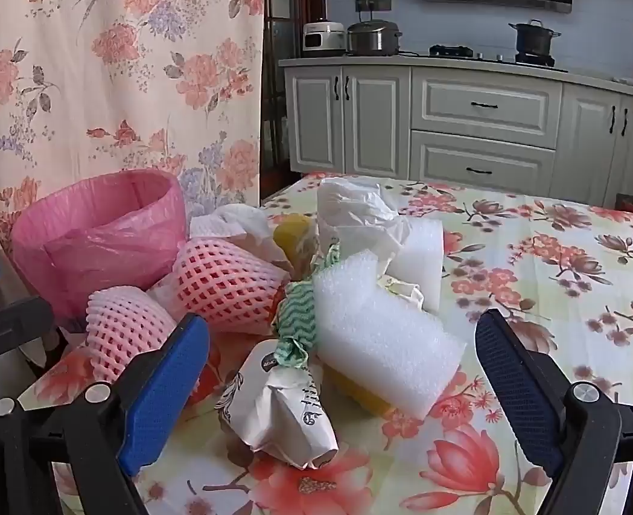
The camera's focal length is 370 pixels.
Operator: How far from the white foam block at pixel (379, 335) is point (283, 166) in centimeters? Digits only.
Robot: 230
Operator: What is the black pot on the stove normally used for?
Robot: It is normally used for cooking food over heat.
Operator: Tell which is farther away: the white foam block at pixel (379, 335) or point (320, 217).
Robot: point (320, 217)
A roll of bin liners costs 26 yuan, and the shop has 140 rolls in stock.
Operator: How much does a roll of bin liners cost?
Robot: A roll of bin liners costs 26 yuan.
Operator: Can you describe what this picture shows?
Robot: A gripper's two jaws are held over a flower-patterned table with a pile of foam, netting and crumpled wrappers beside a pink-lined bin, with kitchen cabinets in the background.
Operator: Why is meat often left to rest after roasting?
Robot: Resting helps the meat keep its juices when it is cut.
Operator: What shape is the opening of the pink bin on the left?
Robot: Round
Operator: I need the actual distance from the crumpled paper cup at pixel (281, 416) to the green-patterned wrapper at pixel (297, 322), not the on-screen one. I need it in centimeters. Digits only.
Robot: 6
